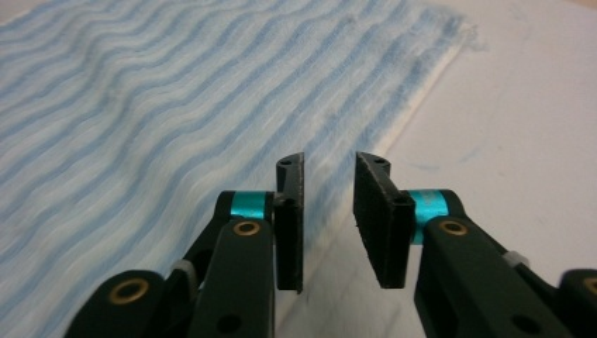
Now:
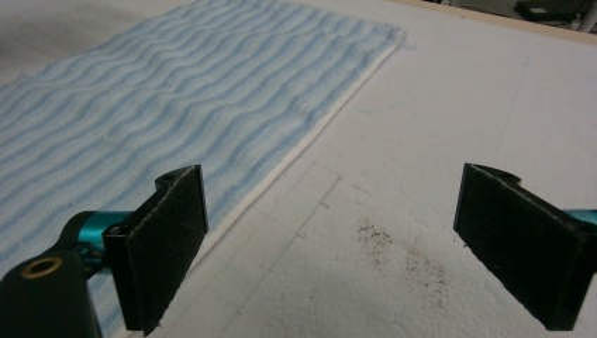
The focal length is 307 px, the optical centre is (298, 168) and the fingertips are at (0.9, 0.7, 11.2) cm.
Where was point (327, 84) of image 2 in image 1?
[358, 114]
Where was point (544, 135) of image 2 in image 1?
out of view
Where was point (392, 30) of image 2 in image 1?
[452, 18]
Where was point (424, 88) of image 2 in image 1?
[509, 125]
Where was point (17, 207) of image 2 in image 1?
out of view
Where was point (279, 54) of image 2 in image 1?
[284, 52]
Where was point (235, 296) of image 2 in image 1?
out of view
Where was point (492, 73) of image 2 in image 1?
out of view
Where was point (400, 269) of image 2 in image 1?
out of view
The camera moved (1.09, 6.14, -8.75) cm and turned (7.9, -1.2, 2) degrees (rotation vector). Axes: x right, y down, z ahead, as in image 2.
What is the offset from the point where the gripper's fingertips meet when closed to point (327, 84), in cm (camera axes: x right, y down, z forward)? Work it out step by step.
Match in image 1: (358, 114)
Lens distortion: small
Without the rotation = (358, 114) rotated by (-7.9, 1.2, -2) degrees = (363, 155)
Shift in y = 155 - 84 = 71 px
Pixels from centre = 155 - 168 = -13 px
Depth = (focal length × move down - pixels from centre × move ahead) / shift = (307 × 6.14 - (-13) × (-8.75)) / 71 = (1884.98 - 113.75) / 71 = 1771.23 / 71 = 24.9 cm
Right of the camera = (x - centre x) × depth / focal length = (327 - 298) × 24.9 / 307 = 2.4 cm
Down from the camera = (y - centre y) × depth / focal length = (84 - 168) × 24.9 / 307 = -6.8 cm
Offset = (right, down, depth) - fingertips = (2.4, -6.8, 24.9) - (0.9, 0.7, 11.2) = (1.5, -7.5, 13.7) cm
Between the fingers? no
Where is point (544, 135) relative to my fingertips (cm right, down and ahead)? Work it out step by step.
Match in image 1: out of view, so can't triangulate
Depth ≈ 20.3 cm
Right of the camera = (x - centre x) × depth / focal length = (544 - 298) × 20.3 / 307 = 16.3 cm
Down from the camera = (y - centre y) × depth / focal length = (135 - 168) × 20.3 / 307 = -2.2 cm
Offset = (right, down, depth) - fingertips = (16.3, -2.2, 20.3) - (0.9, 0.7, 11.2) = (15.4, -2.9, 9.1) cm
Between the fingers? no
